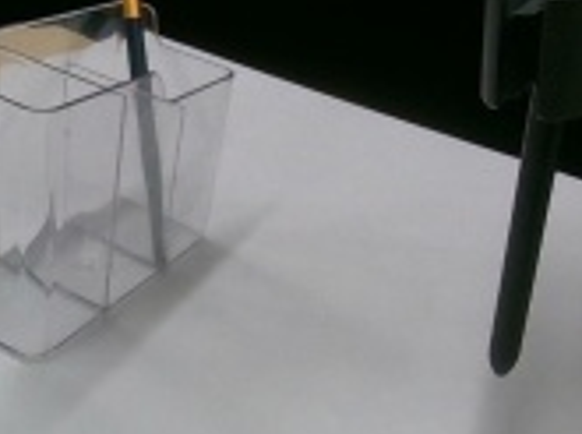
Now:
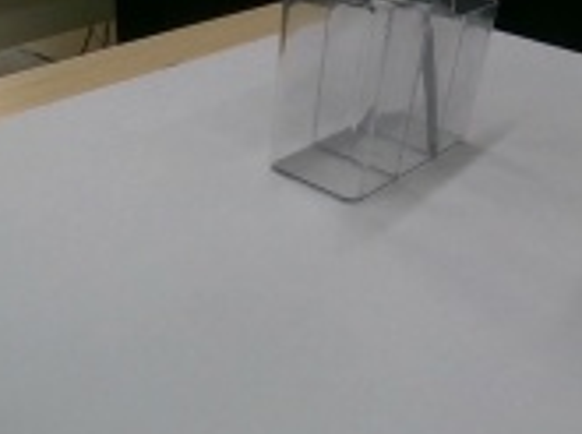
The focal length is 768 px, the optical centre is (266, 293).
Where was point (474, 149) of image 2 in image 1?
[217, 252]
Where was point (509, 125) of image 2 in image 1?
[266, 211]
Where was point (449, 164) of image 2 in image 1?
[183, 276]
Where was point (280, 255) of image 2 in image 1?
out of view
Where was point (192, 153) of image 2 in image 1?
out of view
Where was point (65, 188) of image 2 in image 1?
out of view
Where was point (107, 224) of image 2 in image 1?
out of view
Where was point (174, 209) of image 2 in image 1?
out of view
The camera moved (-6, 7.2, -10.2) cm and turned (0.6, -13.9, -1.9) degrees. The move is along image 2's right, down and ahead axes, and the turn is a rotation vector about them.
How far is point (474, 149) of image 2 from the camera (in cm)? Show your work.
In image 1: (217, 252)
Lens distortion: small
Corrected for the turn = (217, 252) rotated by (-0.6, 13.9, 1.9) degrees = (406, 261)
Parallax in y = 261 - 149 = 112 px
Pixels from centre = 261 - 293 = -32 px
Depth = (focal length * move down - pixels from centre * move ahead) / parallax = (768 * 7.2 - (-32) * (-10.2)) / 112 = (5529.6 - 326.4) / 112 = 5203.2 / 112 = 46.5 cm
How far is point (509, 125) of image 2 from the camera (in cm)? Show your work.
In image 1: (266, 211)
Lens distortion: small
Corrected for the turn = (266, 211) rotated by (-0.6, 13.9, 1.9) degrees = (459, 220)
Parallax in y = 220 - 125 = 95 px
Pixels from centre = 220 - 293 = -73 px
Depth = (focal length * move down - pixels from centre * move ahead) / parallax = (768 * 7.2 - (-73) * (-10.2)) / 95 = (5529.6 - 744.6) / 95 = 4785 / 95 = 50.4 cm
